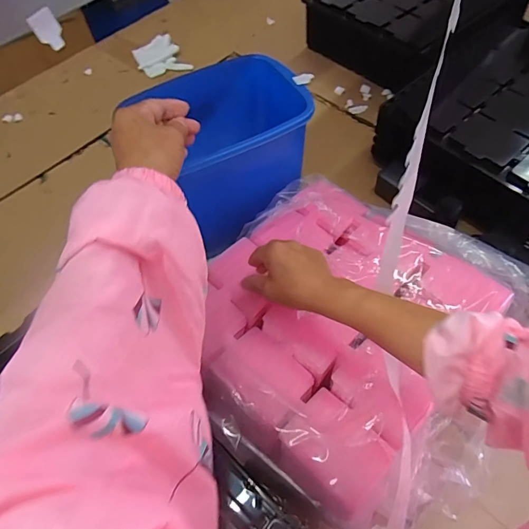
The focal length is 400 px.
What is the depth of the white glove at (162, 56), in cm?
100.4
